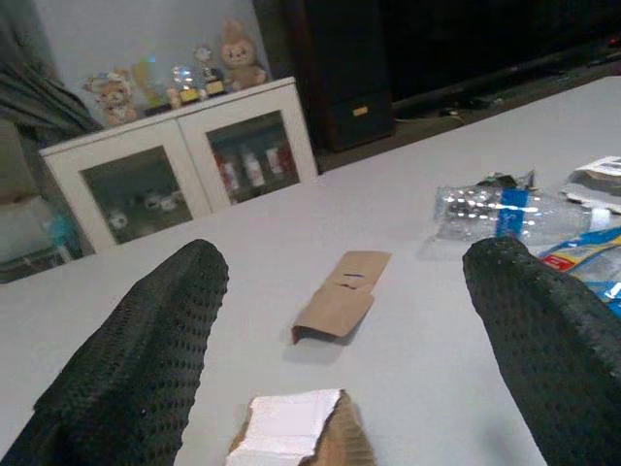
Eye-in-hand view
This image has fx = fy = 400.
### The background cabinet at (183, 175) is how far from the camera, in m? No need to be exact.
Roughly 1.09 m.

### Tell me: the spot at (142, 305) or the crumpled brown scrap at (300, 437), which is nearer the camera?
The spot at (142, 305).

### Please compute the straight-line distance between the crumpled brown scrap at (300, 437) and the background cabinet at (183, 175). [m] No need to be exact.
Roughly 0.97 m.

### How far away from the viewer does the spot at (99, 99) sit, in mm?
Roughly 1170 mm.

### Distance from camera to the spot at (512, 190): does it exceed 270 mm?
Yes.

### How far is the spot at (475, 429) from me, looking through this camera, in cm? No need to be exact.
Roughly 23 cm.

